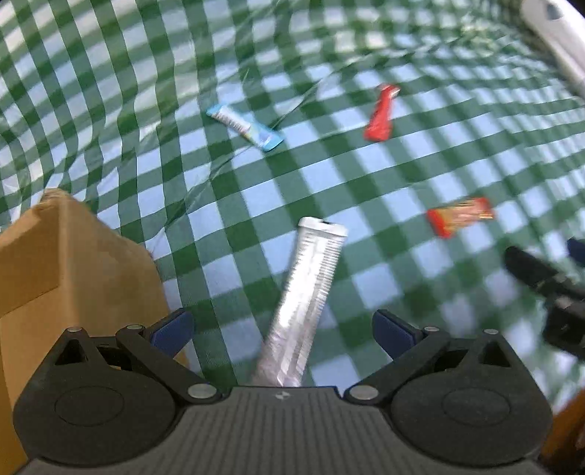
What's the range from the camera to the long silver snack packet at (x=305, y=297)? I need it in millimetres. 211 mm.
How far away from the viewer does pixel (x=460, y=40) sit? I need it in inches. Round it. 13 in.
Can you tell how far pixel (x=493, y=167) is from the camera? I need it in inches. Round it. 10 in.
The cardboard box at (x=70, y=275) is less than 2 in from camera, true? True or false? False.
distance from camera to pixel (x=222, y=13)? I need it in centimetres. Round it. 27 cm.
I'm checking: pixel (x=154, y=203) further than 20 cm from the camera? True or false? True.
